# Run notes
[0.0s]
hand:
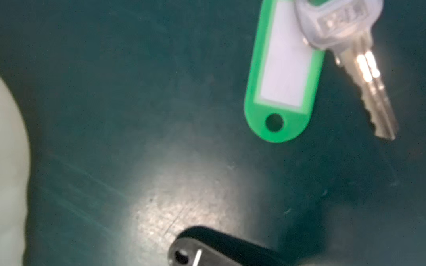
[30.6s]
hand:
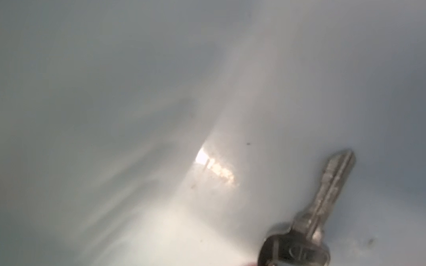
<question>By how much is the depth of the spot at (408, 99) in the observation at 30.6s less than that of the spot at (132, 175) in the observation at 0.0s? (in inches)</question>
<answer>1.8 inches</answer>
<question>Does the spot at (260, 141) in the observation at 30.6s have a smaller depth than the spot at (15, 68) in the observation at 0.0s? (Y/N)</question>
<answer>Y</answer>
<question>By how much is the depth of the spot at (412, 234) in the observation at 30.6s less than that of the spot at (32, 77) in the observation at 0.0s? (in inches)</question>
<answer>1.6 inches</answer>
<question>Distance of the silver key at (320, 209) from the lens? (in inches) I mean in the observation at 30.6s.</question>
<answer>3.1 inches</answer>
